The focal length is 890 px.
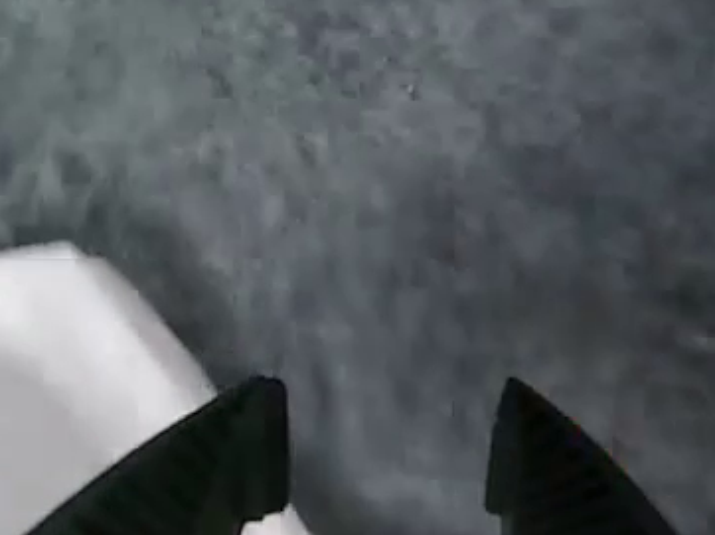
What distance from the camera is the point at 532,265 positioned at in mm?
172

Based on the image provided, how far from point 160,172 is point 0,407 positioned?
0.05 meters

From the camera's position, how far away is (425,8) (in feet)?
0.55

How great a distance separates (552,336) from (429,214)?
0.03m

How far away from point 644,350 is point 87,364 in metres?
0.11

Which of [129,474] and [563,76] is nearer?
[129,474]

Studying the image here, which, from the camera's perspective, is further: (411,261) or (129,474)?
(411,261)

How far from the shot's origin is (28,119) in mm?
160

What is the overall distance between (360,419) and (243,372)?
0.02 metres

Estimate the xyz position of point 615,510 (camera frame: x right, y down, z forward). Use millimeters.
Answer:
(29, 28, 102)

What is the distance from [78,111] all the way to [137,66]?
0.53 inches

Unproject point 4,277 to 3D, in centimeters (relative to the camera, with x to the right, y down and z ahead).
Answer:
(-6.4, 0.2, 16.1)

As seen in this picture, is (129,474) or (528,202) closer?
(129,474)

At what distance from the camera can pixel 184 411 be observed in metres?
0.17

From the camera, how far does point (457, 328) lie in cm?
17.1

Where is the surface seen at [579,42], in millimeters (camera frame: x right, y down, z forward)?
(42, -43, 171)

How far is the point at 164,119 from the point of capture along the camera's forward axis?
0.16 m

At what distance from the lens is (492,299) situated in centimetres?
17.1

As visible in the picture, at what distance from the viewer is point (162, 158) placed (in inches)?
6.43

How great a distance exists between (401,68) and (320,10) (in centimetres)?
1.8

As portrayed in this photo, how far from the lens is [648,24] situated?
17.2 centimetres
